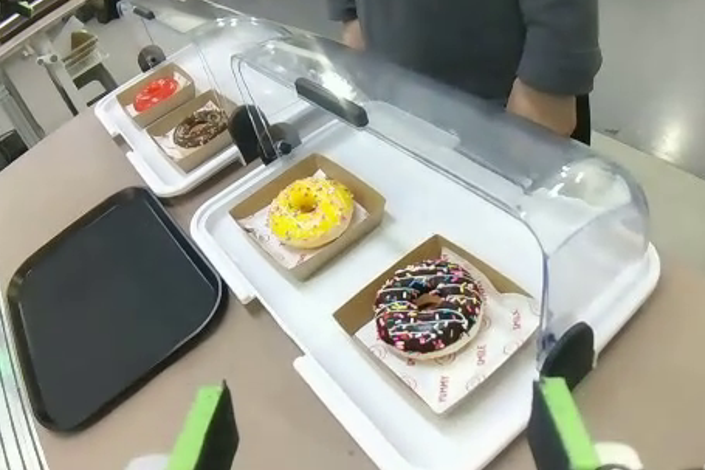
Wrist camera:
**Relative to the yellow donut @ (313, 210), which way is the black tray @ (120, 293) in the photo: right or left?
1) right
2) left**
2

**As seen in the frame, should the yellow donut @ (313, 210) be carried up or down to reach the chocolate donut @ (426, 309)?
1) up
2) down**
2

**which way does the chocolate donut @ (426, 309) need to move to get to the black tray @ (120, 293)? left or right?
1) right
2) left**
2

